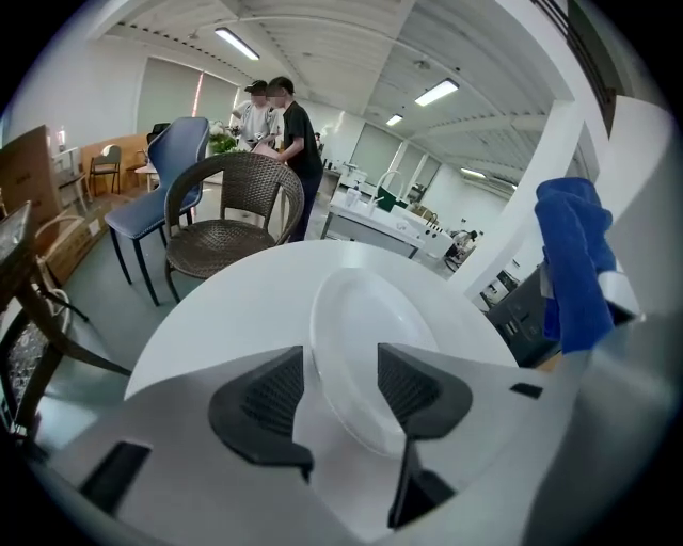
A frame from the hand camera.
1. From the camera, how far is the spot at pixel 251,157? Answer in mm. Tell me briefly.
I'd estimate 576 millimeters.
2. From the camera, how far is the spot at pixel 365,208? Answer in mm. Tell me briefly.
I'd estimate 1055 millimeters.
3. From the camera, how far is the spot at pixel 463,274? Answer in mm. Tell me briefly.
I'd estimate 1286 millimeters.
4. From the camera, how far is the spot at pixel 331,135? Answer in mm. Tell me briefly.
I'd estimate 4594 millimeters.
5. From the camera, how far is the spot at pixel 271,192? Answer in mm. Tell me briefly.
I'd estimate 645 millimeters.
